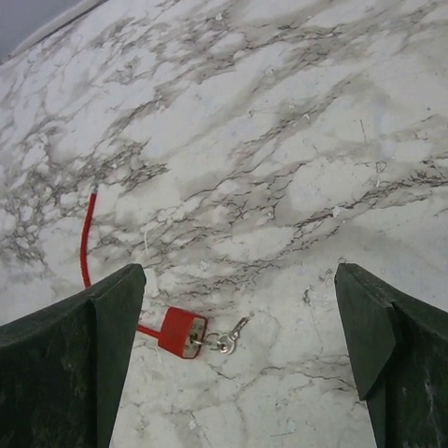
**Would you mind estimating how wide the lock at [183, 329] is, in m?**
Best guess: 0.034 metres.

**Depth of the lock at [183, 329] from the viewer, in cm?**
Looks like 28.0 centimetres.

